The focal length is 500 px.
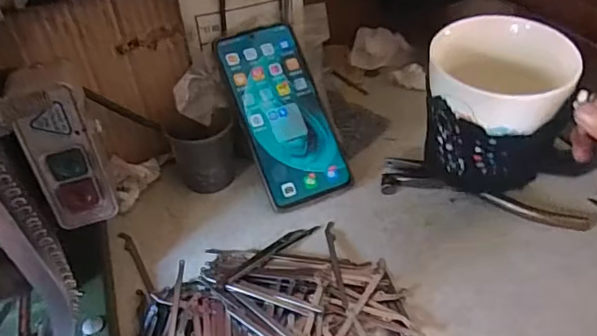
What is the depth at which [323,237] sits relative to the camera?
40.1 centimetres

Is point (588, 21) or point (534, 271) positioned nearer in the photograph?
point (534, 271)

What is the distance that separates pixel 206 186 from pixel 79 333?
0.174m

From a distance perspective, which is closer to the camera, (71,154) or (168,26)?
(71,154)

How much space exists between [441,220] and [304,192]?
11.4 centimetres

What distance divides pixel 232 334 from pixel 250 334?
0.012 meters

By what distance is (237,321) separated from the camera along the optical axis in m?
0.337

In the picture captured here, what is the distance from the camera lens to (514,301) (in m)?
0.347

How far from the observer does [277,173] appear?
42.9 cm

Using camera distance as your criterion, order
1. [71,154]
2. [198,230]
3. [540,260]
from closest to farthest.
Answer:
[71,154] → [540,260] → [198,230]

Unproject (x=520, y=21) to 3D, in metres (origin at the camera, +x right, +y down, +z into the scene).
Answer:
(0.150, -0.099, 0.340)

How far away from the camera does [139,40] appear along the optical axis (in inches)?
16.45

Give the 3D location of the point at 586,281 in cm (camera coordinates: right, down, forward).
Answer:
(20.4, 8.0, 35.7)

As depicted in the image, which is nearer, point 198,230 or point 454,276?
point 454,276

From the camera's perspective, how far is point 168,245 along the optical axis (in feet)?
1.340

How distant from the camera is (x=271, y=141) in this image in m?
0.434

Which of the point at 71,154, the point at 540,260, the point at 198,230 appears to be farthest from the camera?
the point at 198,230

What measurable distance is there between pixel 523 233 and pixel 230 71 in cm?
27.6

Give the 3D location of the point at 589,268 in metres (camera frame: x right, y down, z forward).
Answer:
(0.211, 0.072, 0.365)

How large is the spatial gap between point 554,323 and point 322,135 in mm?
227

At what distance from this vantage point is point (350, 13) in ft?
2.020

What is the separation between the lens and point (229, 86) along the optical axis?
441 millimetres

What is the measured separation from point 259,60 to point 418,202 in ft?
0.610
